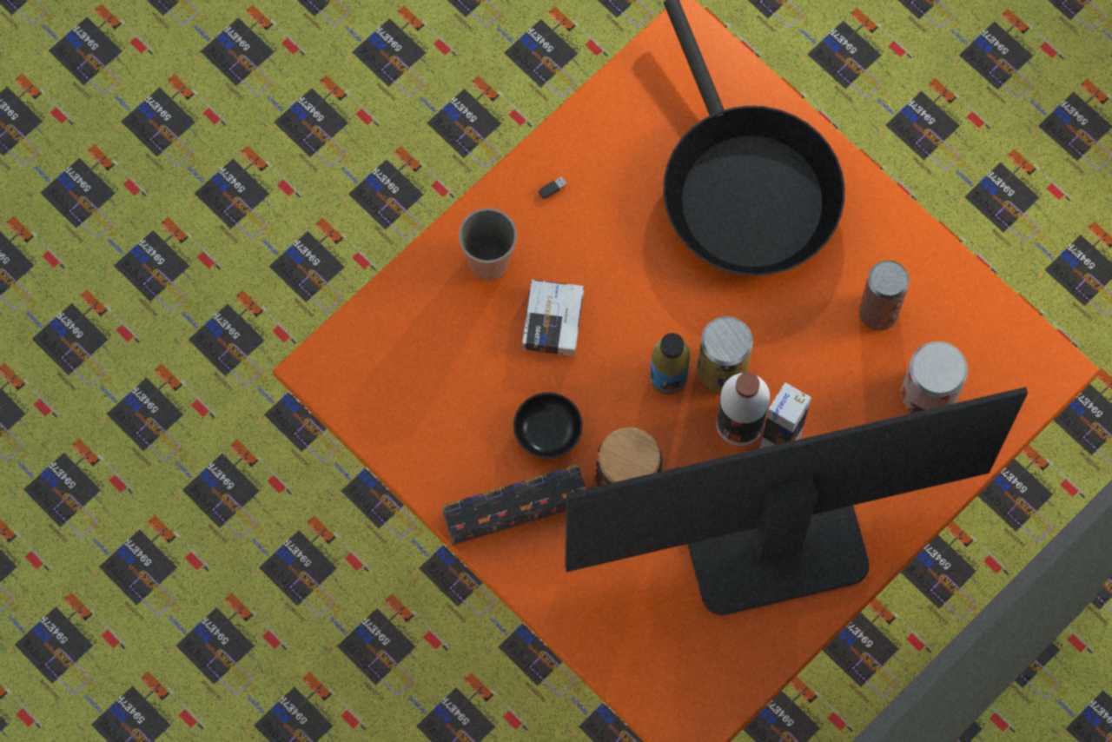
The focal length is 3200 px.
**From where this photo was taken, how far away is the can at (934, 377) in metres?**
4.07 meters.

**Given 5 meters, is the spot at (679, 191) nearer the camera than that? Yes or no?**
yes

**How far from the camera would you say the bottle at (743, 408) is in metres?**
It's roughly 4.03 meters from the lens.

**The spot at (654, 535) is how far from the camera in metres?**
Estimated at 3.94 meters.

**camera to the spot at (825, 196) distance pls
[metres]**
4.25 meters or so.

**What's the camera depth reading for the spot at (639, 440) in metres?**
The camera is 4.06 meters from the spot at (639, 440).

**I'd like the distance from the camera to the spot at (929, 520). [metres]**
4.12 meters or so.

